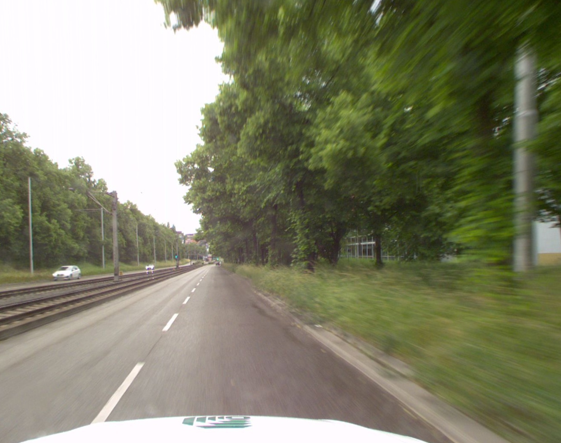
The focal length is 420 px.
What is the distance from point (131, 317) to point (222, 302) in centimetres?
452

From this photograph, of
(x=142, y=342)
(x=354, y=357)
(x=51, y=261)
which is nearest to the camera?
(x=354, y=357)

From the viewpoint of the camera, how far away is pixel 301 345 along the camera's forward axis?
299 inches

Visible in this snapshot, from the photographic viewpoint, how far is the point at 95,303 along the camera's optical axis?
534 inches

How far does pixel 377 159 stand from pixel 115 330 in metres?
8.79

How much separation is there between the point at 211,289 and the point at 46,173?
130ft

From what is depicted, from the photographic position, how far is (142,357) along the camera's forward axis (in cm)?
618

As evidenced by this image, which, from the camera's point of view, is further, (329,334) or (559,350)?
(329,334)

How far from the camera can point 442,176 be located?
18.4 metres

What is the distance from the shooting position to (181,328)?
8.97m

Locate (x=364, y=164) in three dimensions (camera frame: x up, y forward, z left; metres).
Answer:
(1.69, 13.53, -2.41)

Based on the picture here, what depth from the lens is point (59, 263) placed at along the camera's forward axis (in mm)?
48833

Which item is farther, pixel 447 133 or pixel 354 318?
pixel 354 318

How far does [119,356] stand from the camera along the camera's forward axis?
240 inches

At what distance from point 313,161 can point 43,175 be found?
1672 inches

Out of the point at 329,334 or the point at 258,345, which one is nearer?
the point at 258,345

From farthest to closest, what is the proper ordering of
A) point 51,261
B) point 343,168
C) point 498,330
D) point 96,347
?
1. point 51,261
2. point 343,168
3. point 96,347
4. point 498,330

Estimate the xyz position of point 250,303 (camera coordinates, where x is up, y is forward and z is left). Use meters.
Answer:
(-2.95, 14.97, 1.18)

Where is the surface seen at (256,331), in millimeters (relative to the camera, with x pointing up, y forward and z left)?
(-2333, 8804, 575)

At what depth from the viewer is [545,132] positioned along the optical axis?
10.6 meters

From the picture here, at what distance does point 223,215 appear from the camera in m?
34.2

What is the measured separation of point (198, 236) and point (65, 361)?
47082 mm

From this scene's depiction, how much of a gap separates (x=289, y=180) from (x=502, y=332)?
11693 mm
